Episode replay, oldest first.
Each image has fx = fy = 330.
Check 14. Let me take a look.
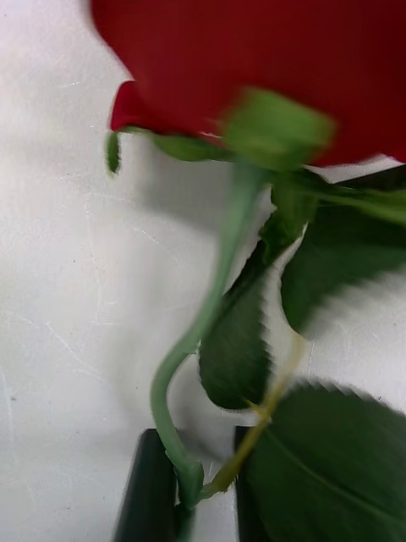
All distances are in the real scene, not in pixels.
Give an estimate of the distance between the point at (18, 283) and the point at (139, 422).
0.06 m
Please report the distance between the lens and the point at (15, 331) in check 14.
0.10 m
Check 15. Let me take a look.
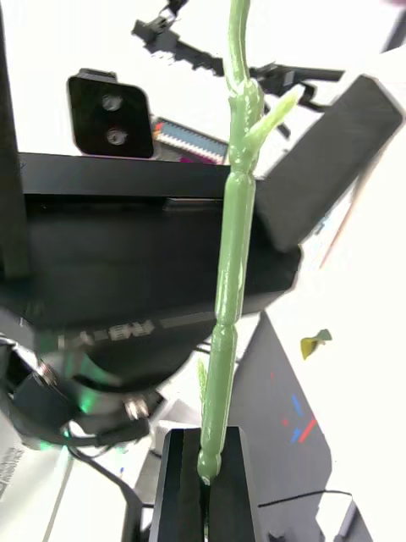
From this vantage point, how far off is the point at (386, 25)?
2.15 m
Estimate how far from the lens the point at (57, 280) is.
0.10 m
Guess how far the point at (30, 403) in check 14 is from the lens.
0.10 m
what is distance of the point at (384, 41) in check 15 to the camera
2.18 m
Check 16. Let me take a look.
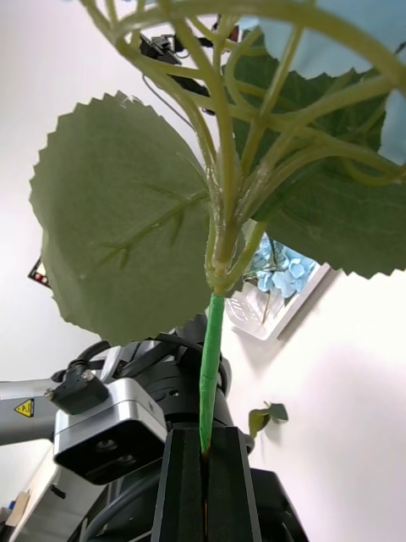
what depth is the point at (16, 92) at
1.94 m
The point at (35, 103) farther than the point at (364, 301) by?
1.39 m
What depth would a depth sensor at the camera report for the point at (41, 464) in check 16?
3.00 m
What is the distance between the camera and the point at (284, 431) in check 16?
0.61 m
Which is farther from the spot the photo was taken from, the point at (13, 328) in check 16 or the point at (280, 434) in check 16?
The point at (13, 328) in check 16
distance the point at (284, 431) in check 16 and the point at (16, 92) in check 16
2.27 m
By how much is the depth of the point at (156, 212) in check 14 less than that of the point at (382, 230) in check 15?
0.52 m
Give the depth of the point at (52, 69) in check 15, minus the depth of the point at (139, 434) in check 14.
1.93 m
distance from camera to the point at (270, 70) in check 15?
1.10 m
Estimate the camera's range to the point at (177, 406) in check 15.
3.37 m
